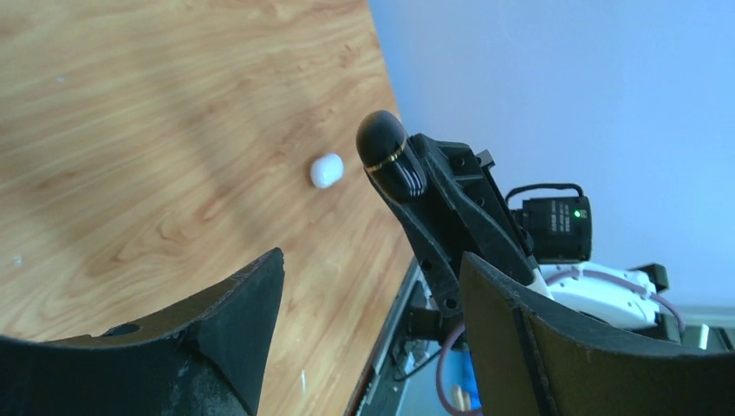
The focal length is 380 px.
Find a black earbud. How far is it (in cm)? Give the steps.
Pixel: (393, 169)
Opposite edges: (365, 169), (410, 148)
Size in the image = sqrt((410 - 365)^2 + (169 - 148)^2) = 50 px
True size ≈ 2.4 cm
Depth = focal length * true size / size in the image = 380 * 2.4 / 50 = 18.2 cm
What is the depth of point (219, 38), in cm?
38.9
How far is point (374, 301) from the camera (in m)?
0.648
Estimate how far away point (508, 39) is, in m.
0.705
